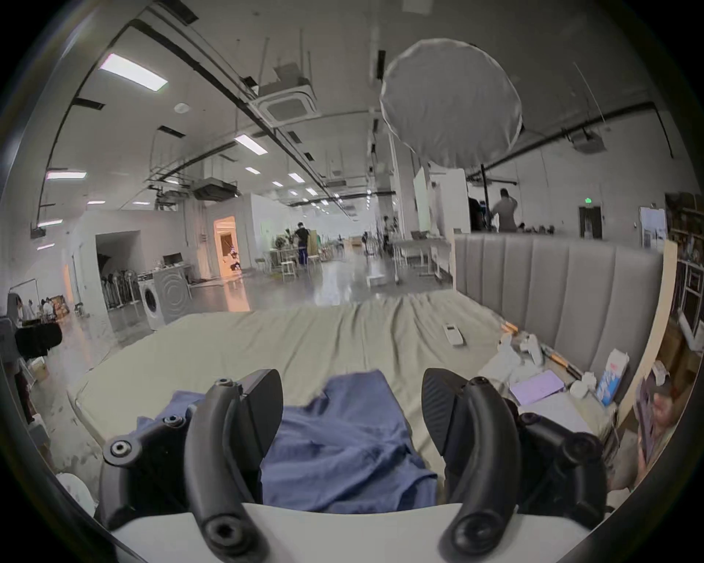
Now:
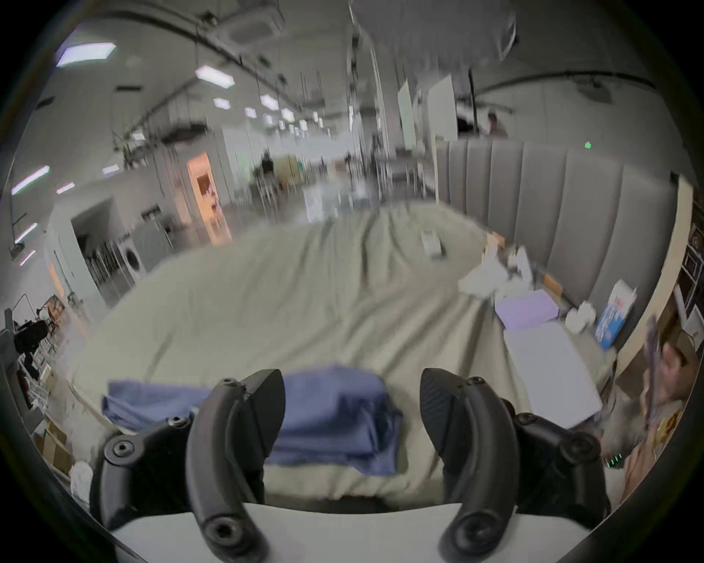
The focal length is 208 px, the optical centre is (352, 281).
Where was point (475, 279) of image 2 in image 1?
[493, 366]
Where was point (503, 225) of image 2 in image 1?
[516, 314]
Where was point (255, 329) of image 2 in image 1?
[299, 407]
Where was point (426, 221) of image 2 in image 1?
[447, 312]
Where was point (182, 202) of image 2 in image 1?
[204, 256]
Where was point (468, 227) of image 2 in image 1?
[485, 319]
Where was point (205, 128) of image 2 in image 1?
[235, 191]
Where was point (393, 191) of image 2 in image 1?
[408, 274]
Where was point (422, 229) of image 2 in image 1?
[445, 323]
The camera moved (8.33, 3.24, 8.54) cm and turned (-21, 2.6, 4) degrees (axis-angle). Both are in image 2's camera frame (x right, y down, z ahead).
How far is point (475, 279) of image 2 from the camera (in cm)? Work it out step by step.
Match in image 1: (493, 366)
Lens distortion: too large to triangulate
Estimated depth ≈ 45.2 cm
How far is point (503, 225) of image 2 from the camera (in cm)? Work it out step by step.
Match in image 1: (516, 314)
Lens distortion: too large to triangulate
Estimated depth ≈ 57.0 cm
